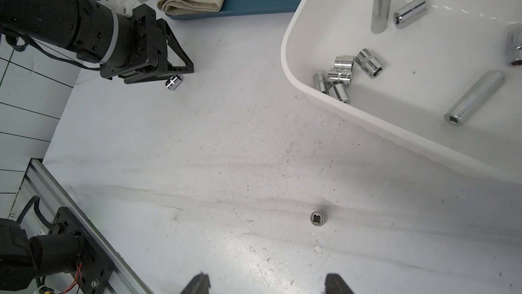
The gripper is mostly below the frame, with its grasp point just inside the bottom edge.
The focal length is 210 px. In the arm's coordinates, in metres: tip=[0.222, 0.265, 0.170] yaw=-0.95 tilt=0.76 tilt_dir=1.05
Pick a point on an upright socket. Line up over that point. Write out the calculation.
Upright socket: at (319, 218)
Where the gripper would land: (320, 243)
Gap right in the picture: about 0.004 m
Gap up in the picture: about 0.027 m
Picture right, in the arm's axes = (cos(yaw), sin(yaw)) = (cos(-0.95), sin(-0.95)) = (0.582, -0.813)
Picture up, in the arm's axes = (-sin(yaw), cos(yaw)) = (0.813, 0.582)
Move = gap right * picture right + gap up * picture up = 0.004 * (0.582, -0.813) + 0.027 * (0.813, 0.582) = (0.024, 0.012) m
New position = tip + move = (0.222, 0.265) + (0.024, 0.012) = (0.246, 0.277) m
Length of the move = sqrt(0.024^2 + 0.012^2) = 0.027 m
Lined up to begin with (within 0.02 m)? 0.027 >= 0.02, so no
